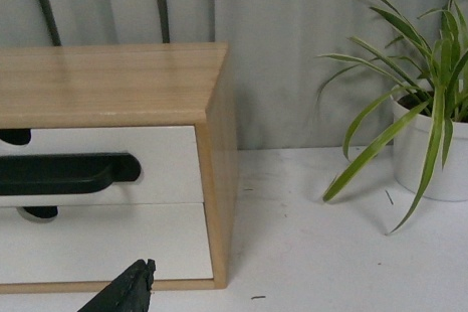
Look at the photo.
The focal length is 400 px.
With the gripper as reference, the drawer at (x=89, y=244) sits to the left.
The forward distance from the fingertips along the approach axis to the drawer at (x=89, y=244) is 0.236 meters.
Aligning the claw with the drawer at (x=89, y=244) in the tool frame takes 0.186 meters left and 0.193 meters down.
